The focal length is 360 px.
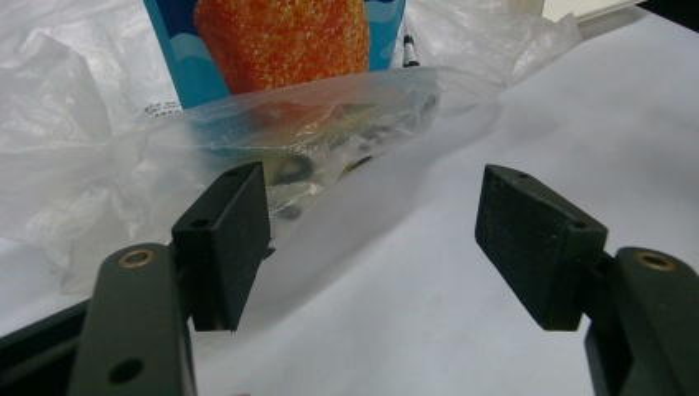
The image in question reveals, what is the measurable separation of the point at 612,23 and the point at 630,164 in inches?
9.68

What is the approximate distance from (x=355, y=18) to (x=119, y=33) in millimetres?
200

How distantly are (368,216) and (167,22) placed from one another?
12.9 cm

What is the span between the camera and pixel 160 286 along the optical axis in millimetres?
63

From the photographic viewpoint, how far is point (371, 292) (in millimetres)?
172

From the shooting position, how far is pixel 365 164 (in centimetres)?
22.5

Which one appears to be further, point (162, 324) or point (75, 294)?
point (75, 294)

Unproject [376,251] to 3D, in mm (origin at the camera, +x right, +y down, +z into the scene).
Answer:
(14, 28, 186)

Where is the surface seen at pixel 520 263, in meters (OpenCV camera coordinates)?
(0.042, 0.016, 0.087)

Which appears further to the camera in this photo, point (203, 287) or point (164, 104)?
point (164, 104)

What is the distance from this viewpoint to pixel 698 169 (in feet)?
0.859

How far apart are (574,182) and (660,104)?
160mm

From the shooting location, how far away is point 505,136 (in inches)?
10.21

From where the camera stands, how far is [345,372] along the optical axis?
0.149 metres

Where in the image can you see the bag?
(297,131)

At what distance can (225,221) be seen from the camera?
7.7 cm

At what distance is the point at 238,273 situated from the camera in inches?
3.29
